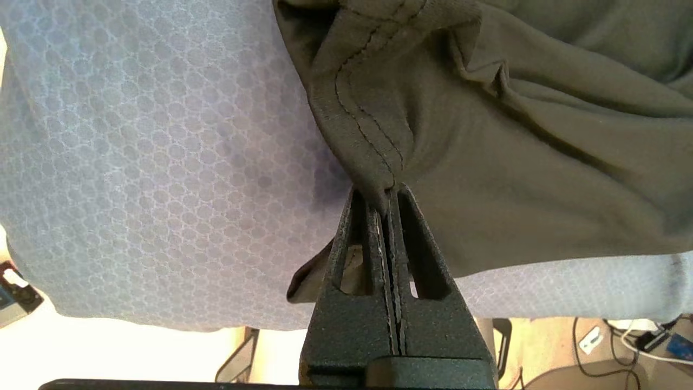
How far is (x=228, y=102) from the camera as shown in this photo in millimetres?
152

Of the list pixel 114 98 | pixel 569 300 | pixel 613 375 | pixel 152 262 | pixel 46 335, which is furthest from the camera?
pixel 613 375

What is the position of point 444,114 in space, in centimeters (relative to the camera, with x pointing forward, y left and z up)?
(15.4, -4.3, 3.8)

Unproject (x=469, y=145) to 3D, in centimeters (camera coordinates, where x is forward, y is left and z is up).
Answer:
(16.2, -5.6, 2.6)

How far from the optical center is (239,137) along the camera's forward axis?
0.517 feet

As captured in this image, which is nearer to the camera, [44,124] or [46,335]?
[44,124]

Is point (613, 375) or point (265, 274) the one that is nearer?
point (265, 274)

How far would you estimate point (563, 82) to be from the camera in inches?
6.47

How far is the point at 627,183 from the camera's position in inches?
7.33

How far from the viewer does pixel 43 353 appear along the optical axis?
26.65 inches

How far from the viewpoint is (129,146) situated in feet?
0.503

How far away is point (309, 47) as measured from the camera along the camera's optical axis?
136 millimetres

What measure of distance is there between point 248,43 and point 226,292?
12.7cm

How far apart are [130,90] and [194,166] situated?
3.9cm

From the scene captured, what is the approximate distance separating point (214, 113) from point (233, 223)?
0.173 ft

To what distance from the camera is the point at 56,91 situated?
0.485 ft

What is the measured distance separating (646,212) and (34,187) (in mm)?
311

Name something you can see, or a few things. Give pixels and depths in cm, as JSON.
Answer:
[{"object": "bed", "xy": [162, 162], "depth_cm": 15.7}, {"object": "garment", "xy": [367, 130], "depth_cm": 13.2}]
